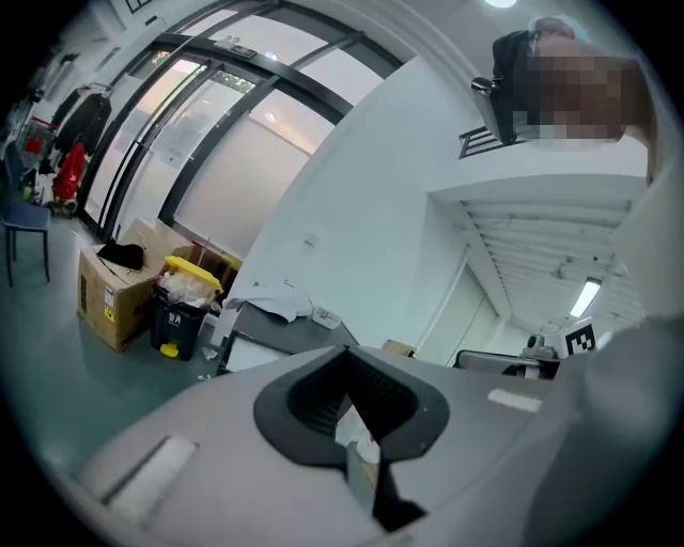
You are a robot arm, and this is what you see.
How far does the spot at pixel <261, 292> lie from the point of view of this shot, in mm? 628 mm
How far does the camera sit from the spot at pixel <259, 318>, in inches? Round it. 21 in
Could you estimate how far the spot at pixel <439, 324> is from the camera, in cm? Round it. 251 cm
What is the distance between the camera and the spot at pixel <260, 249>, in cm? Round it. 111 cm
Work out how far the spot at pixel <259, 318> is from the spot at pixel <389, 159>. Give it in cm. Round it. 169 cm
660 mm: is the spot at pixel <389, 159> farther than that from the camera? Yes
